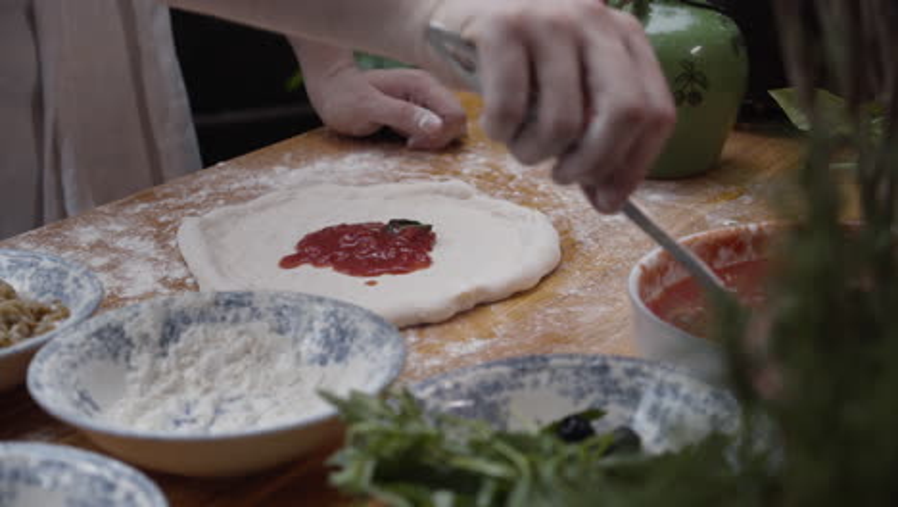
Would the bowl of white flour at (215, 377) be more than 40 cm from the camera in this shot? Yes.
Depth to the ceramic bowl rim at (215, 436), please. 74.3 cm.
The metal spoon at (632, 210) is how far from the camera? 85.1 cm.
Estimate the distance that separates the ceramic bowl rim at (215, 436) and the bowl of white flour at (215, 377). 12.2 cm.
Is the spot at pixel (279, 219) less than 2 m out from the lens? Yes.
